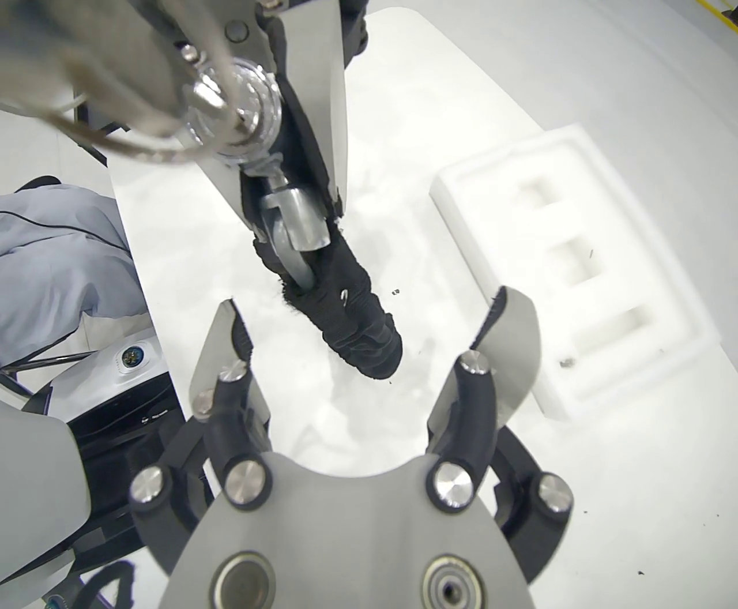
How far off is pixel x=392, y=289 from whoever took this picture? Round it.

33 cm

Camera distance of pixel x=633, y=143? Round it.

101 cm

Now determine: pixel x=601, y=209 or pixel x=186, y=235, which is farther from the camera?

pixel x=186, y=235

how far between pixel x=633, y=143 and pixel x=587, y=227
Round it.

122 cm

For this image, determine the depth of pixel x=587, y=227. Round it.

30 cm

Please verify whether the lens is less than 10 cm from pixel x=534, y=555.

yes

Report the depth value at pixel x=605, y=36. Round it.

117 cm

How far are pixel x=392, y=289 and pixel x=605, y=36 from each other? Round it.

190 cm

